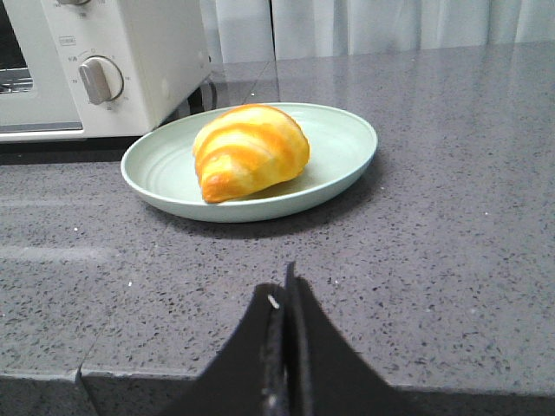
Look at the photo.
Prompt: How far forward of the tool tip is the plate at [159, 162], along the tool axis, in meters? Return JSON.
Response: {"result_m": 0.249}

